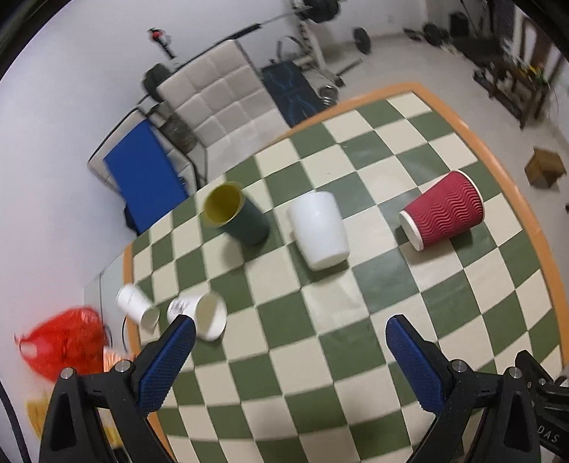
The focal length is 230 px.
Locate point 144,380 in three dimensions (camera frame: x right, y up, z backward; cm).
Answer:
(-5.3, -5.4, -6.1)

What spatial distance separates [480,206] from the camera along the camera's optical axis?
0.705ft

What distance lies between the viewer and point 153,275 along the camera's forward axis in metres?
0.46

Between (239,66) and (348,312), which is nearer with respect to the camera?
(348,312)

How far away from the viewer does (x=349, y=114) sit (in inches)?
16.98

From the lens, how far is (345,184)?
37.5 cm

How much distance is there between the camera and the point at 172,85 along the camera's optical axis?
2.507 feet

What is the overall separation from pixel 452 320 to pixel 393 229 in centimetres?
16.1

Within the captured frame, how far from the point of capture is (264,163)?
0.46 metres

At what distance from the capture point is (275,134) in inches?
36.53

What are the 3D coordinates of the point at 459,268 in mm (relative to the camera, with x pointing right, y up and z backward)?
(251, -48, -262)

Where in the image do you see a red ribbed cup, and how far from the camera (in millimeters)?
(443,215), 240 millimeters

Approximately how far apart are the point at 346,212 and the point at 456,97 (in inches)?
68.76

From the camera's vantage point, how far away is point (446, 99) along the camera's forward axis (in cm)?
118.7

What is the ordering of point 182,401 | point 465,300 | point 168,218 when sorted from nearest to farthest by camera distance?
point 465,300
point 182,401
point 168,218

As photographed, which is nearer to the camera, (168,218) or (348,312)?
(348,312)

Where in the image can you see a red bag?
(64,347)

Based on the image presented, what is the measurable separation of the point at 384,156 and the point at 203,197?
371 millimetres

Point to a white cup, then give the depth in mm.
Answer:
(320, 230), 293 mm

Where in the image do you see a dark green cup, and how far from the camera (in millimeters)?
[235, 218], 304 millimeters

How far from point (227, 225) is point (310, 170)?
0.623ft

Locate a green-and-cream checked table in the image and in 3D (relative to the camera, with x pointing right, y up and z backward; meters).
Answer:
[364, 302], at (0.110, -0.097, -0.298)
